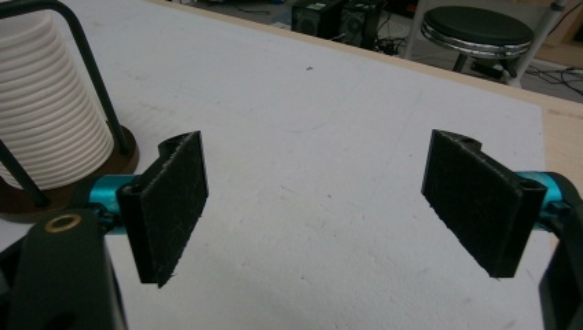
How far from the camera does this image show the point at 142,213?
71 mm

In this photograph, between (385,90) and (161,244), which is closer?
(161,244)

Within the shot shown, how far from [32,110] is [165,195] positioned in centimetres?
16.2

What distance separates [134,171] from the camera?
0.244m

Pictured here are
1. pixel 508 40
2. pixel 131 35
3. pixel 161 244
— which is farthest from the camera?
pixel 508 40

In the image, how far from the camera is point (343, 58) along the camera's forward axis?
40.5cm

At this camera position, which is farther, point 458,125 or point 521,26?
point 521,26

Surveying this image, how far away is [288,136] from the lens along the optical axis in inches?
11.10

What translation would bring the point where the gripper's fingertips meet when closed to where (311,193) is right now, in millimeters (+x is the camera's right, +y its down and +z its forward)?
(7, 13, 122)

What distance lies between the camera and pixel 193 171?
98mm

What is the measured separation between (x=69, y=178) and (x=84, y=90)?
0.210ft

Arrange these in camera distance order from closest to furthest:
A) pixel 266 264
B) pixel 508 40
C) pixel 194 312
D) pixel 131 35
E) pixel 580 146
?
pixel 194 312, pixel 266 264, pixel 580 146, pixel 131 35, pixel 508 40

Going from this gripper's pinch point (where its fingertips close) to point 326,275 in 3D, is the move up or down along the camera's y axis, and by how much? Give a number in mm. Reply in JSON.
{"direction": "down", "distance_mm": 61}

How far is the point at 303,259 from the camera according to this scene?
7.69 inches

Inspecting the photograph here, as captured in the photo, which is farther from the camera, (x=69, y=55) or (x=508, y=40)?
(x=508, y=40)

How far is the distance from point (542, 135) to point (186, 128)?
0.351m

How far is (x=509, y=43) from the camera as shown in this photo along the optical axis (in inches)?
31.64

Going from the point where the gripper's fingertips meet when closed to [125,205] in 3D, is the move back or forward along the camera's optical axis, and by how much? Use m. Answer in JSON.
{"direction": "back", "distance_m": 0.042}

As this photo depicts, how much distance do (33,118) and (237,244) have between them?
0.148 meters

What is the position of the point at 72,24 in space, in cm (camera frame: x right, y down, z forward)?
(-12.7, -8.3, 17.3)

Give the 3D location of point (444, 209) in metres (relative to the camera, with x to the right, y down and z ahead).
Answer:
(0.052, 0.015, 0.099)

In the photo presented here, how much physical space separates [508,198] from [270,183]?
182 millimetres

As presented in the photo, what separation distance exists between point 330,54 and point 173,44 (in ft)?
0.734

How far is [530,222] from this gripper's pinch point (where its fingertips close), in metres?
0.064

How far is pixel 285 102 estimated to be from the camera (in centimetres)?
32.4

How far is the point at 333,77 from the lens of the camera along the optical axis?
365mm

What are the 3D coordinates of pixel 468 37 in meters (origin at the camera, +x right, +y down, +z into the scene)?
(0.489, -0.352, 0.815)
